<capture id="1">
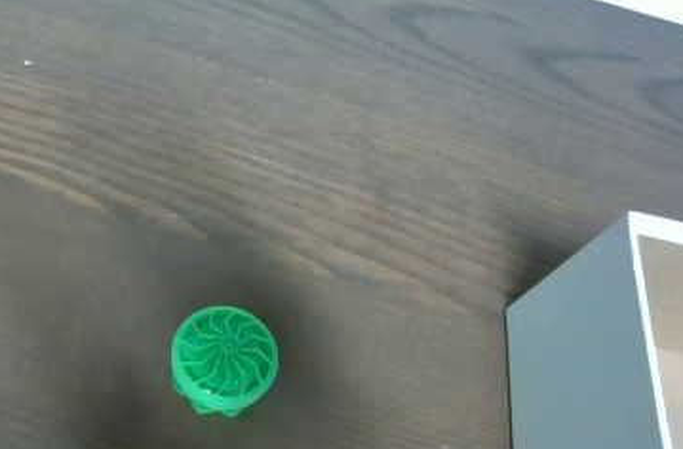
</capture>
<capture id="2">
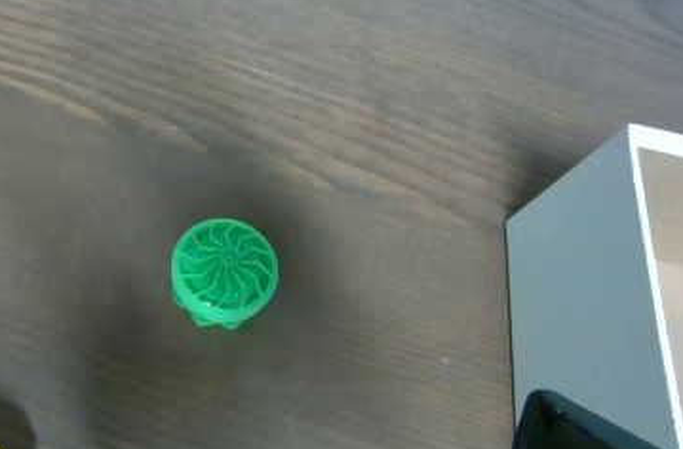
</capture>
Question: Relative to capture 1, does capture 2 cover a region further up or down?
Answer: down

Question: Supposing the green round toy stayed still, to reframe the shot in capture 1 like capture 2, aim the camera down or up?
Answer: down

